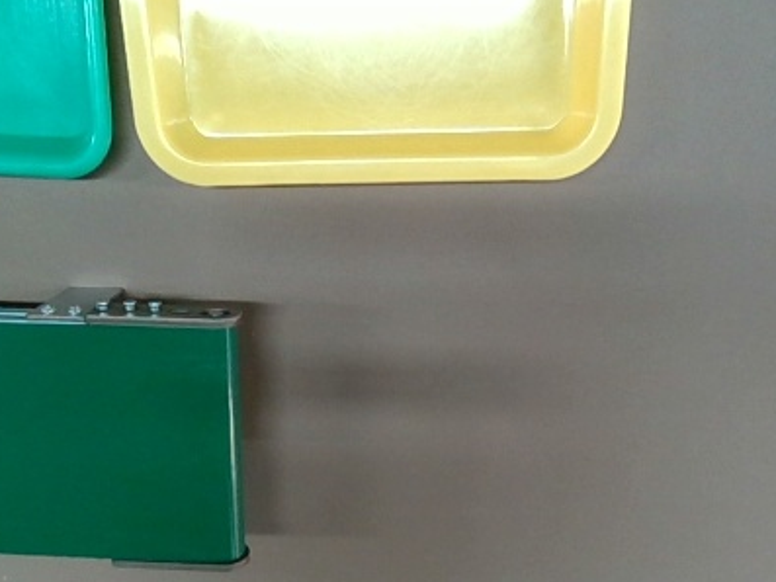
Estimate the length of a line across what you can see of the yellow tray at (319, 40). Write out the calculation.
Actual span ~ 26.4 cm
Opposite edges: (126, 41), (626, 41)
Span in the image = 626 - 126 = 500 px
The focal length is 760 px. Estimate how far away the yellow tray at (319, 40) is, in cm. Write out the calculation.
Distance = focal length * actual span / span in the image = 760 * 26.4 / 500 = 40.1 cm
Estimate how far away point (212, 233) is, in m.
0.460
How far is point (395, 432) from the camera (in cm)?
50.4
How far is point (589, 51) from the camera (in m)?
0.407
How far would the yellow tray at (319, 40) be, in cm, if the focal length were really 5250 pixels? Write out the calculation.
Distance = focal length * actual span / span in the image = 5250 * 26.4 / 500 = 277.2 cm
